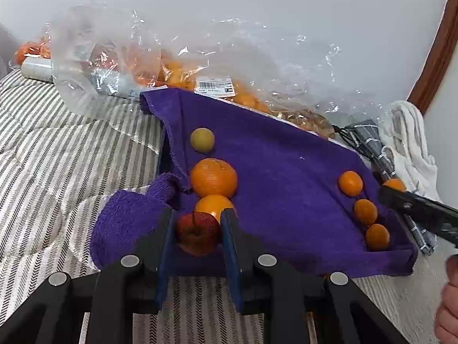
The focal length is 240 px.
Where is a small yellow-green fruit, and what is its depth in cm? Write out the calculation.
Location: (201, 139)
Opposite edges: (189, 140), (215, 140)
Size in pixels = 215 - 189 = 26 px
True size ≈ 2.6 cm
Depth = focal length · true size / size in pixels = 240 · 2.6 / 26 = 24.0 cm
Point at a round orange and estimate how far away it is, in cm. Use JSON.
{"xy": [213, 203], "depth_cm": 17.1}
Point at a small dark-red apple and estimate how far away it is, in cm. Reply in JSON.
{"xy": [198, 233], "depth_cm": 10.5}
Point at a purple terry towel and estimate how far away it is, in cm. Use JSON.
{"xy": [283, 172], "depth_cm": 28.6}
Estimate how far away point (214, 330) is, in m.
0.126
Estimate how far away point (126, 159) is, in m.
0.223
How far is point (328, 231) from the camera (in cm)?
22.8
